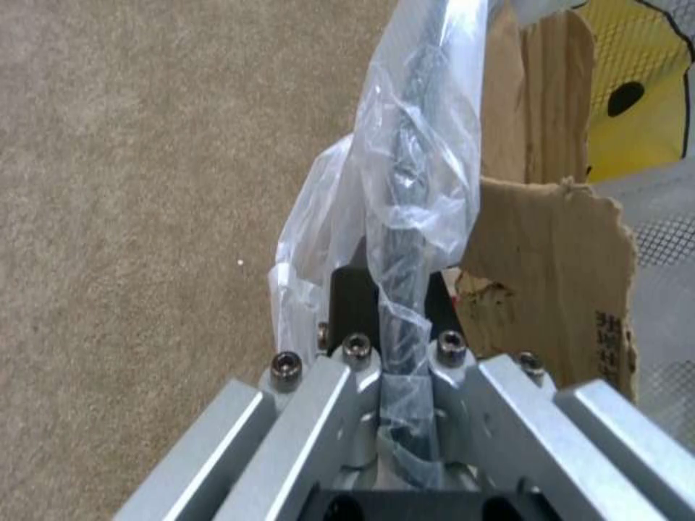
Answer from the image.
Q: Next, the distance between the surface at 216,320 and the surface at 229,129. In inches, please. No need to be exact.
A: 7in
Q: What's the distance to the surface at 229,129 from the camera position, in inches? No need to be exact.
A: 17in
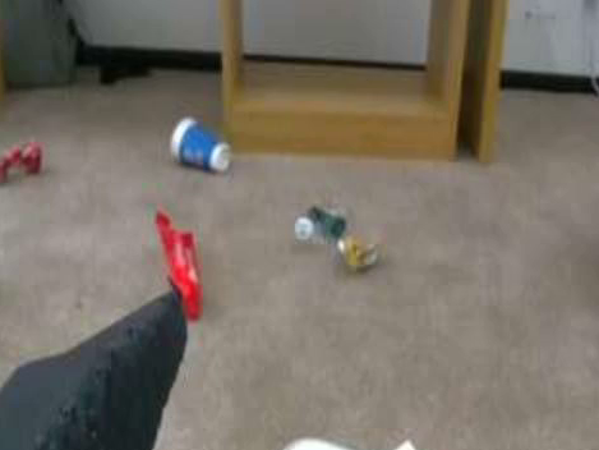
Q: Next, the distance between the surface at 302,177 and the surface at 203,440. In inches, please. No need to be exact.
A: 29in
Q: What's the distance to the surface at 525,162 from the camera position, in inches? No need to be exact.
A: 62in
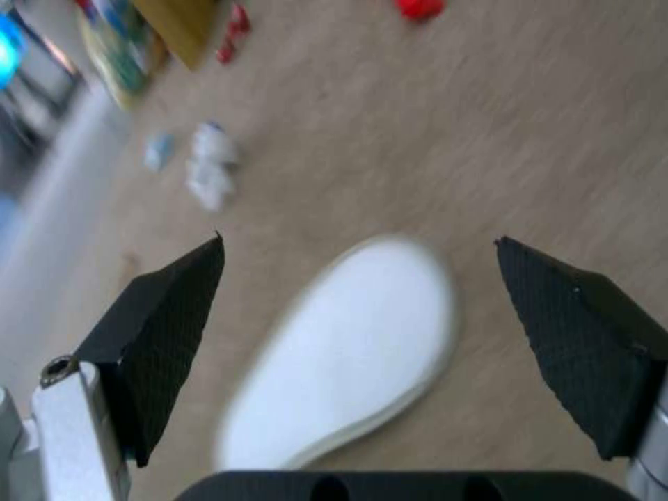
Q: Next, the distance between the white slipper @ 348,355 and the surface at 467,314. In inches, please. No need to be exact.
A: 4in
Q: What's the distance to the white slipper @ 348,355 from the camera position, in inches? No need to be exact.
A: 11in
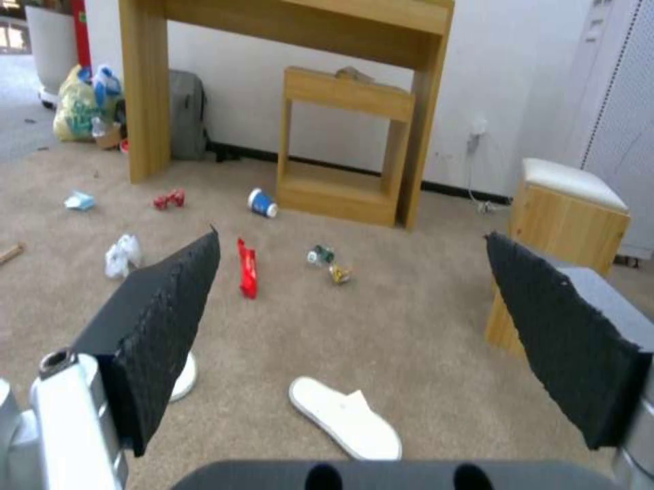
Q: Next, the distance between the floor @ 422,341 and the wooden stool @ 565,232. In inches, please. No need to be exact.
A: 17in
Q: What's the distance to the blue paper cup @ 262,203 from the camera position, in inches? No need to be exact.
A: 57in
